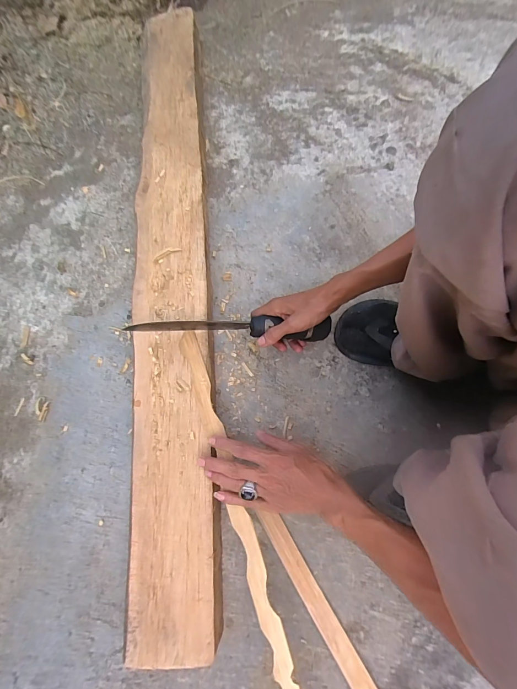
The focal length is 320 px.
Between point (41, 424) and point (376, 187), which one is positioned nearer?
point (41, 424)

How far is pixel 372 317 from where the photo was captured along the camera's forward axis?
510mm

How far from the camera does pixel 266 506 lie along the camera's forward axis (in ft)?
1.382

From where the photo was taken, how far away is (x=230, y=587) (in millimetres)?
466

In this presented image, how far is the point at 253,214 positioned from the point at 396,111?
1.241 feet

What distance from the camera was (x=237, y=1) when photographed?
29.33 inches

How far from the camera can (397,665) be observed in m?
0.435

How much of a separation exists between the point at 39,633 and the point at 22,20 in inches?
46.80

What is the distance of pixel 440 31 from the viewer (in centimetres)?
71.5

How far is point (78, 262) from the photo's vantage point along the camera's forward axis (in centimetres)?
59.7

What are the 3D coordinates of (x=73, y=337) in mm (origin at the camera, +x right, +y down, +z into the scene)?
(-322, -13, 562)

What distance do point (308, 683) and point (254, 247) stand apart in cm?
65.6

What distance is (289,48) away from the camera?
2.319 ft

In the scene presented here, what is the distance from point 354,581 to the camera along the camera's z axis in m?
0.462

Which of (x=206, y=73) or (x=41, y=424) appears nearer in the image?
(x=41, y=424)

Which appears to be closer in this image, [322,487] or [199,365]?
[322,487]

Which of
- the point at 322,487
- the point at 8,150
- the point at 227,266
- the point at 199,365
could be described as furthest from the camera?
the point at 8,150

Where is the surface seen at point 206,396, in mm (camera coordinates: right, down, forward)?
(-76, 76, 480)

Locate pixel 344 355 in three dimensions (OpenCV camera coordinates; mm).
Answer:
(143, 18, 539)

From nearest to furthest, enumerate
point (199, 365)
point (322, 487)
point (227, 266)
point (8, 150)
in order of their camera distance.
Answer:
1. point (322, 487)
2. point (199, 365)
3. point (227, 266)
4. point (8, 150)

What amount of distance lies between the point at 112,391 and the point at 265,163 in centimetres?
51.8

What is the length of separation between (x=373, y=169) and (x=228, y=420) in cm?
54.7

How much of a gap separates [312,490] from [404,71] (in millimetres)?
844
